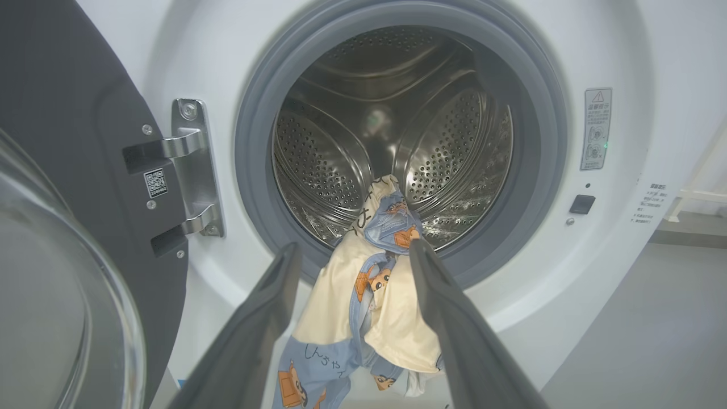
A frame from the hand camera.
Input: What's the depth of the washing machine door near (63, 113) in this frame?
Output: 0.143 m
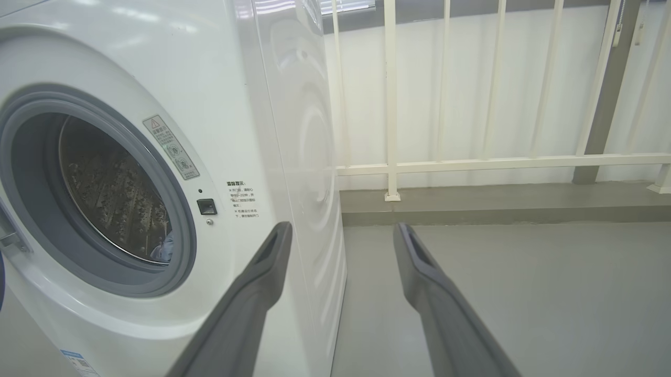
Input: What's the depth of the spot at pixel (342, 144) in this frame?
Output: 1.052 m
